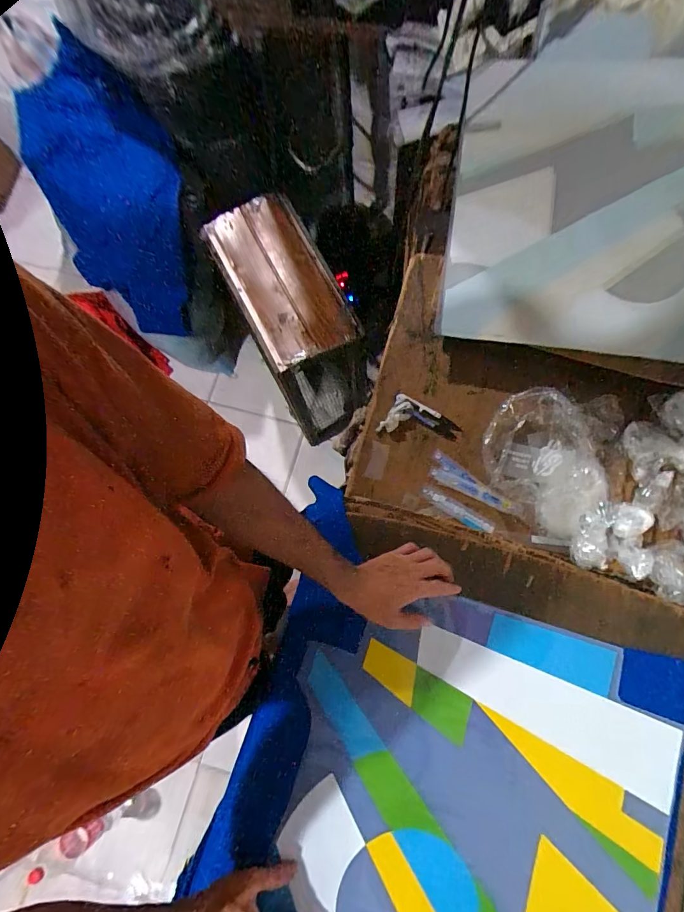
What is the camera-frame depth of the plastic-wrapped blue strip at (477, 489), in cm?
63.7
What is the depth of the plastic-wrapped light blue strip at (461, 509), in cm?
63.4
